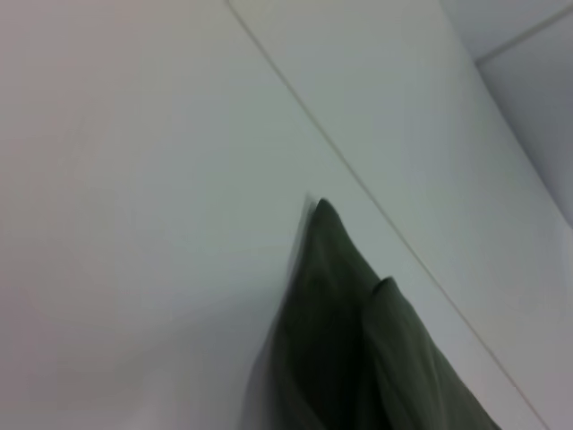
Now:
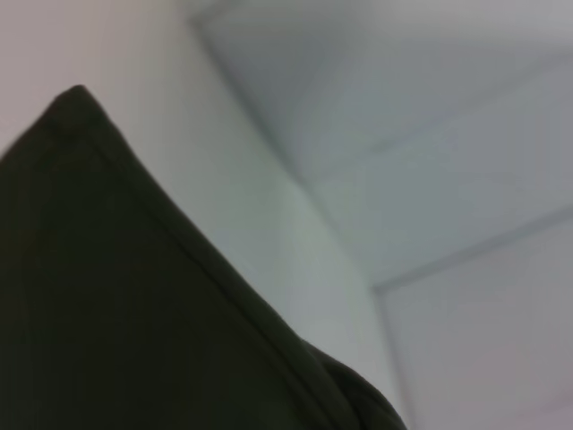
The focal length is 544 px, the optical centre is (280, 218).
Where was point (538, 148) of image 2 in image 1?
out of view
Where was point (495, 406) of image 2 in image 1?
out of view
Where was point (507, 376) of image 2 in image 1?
out of view
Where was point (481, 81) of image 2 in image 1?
out of view
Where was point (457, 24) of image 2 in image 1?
out of view
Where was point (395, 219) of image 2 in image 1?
out of view
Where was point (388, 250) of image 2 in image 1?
out of view
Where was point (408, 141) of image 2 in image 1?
out of view
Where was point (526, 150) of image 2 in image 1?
out of view
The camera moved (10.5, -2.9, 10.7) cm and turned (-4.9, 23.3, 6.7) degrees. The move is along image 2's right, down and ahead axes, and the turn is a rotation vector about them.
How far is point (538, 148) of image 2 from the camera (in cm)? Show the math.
In image 1: out of view, so can't triangulate
Depth ≈ 97.4 cm
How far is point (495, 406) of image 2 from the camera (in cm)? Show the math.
In image 1: out of view, so can't triangulate
Depth ≈ 94.2 cm
